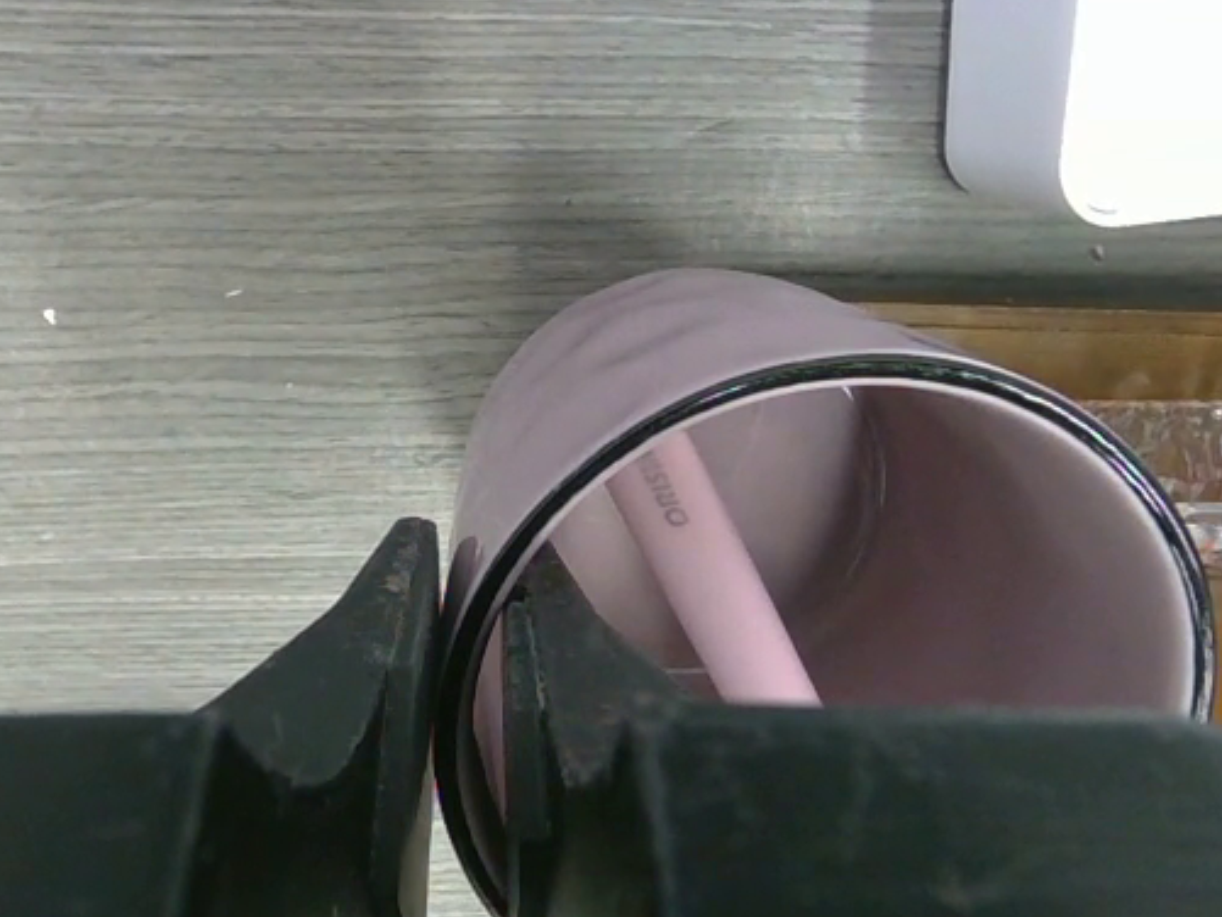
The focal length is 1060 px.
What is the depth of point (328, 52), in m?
0.20
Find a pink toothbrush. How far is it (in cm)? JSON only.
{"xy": [703, 584], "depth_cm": 15.3}
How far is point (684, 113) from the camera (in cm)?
21.2
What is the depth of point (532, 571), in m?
0.12
